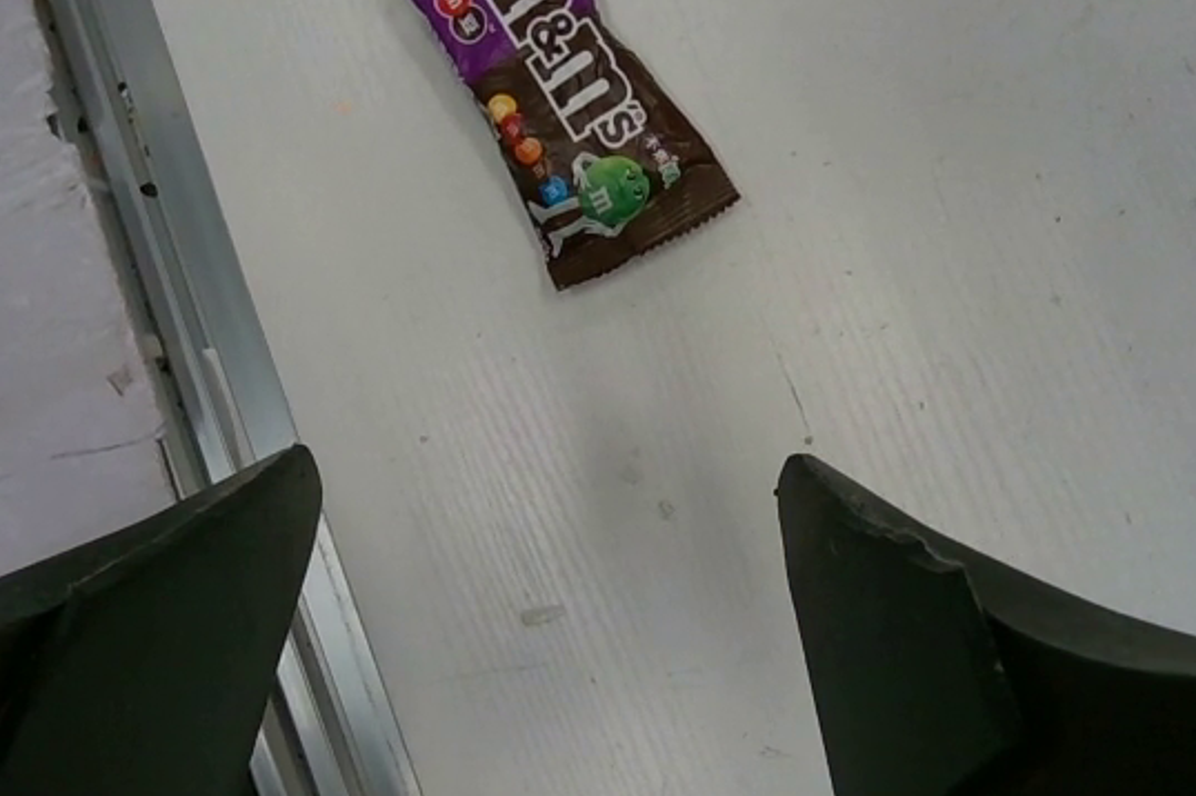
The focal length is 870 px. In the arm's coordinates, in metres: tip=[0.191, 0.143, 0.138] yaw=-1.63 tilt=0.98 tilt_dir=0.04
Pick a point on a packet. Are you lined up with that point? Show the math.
Packet: at (614, 174)
Where the gripper would land if lowered straight down: (616, 465)
Error right in the image ≈ 0.000 m
Error up in the image ≈ 0.087 m
Image right, in the arm's axes = (cos(yaw), sin(yaw)) = (cos(-1.63), sin(-1.63)) = (-0.059, -0.998)
Image up, in the arm's axes = (-sin(yaw), cos(yaw)) = (0.998, -0.059)
Move = error right × image right + error up × image up = 0.000 × (-0.059, -0.998) + 0.087 × (0.998, -0.059) = (0.087, -0.005) m
New position = tip + move = (0.191, 0.143) + (0.087, -0.005) = (0.278, 0.138) m
Distance to move = √(0.087² + (-0.005)²) = 0.087 m
Lined up (within 0.02 m)? 0.087 ≥ 0.02, so no
